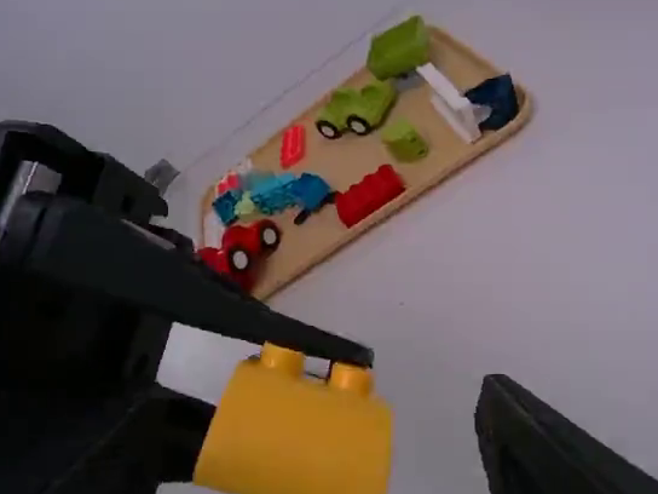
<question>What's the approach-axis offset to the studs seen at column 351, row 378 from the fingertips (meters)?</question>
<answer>Approximately 0.005 m.</answer>
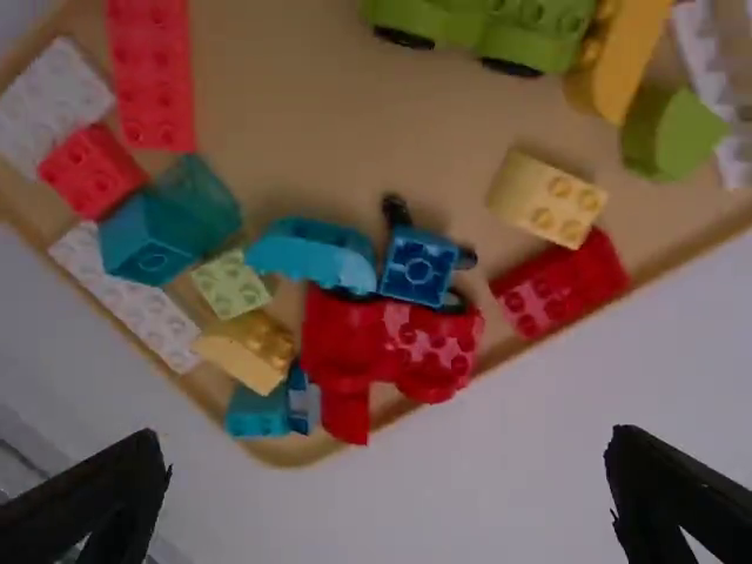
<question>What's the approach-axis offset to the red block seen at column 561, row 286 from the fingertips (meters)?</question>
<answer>Approximately 0.141 m.</answer>
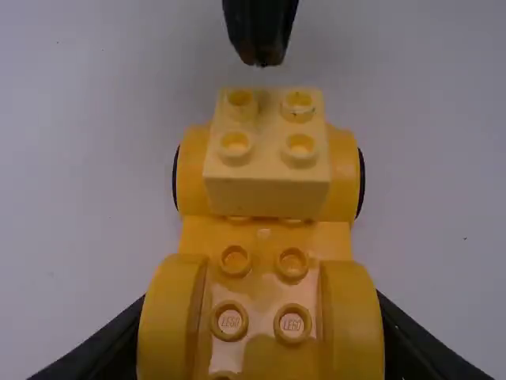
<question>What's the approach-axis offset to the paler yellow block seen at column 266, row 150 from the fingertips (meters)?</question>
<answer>Approximately 0.010 m.</answer>
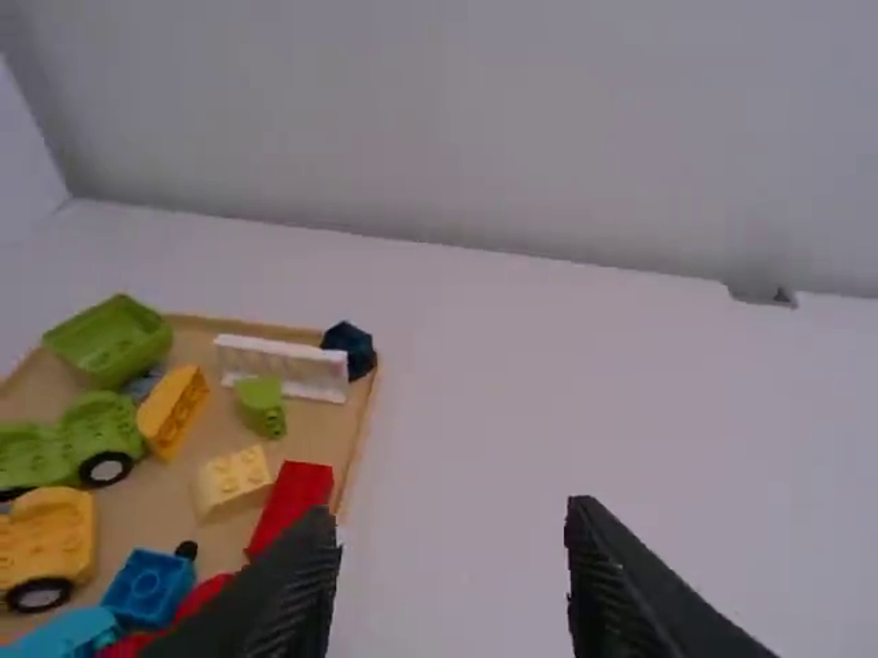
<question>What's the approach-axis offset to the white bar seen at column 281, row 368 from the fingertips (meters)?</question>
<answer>Approximately 0.271 m.</answer>
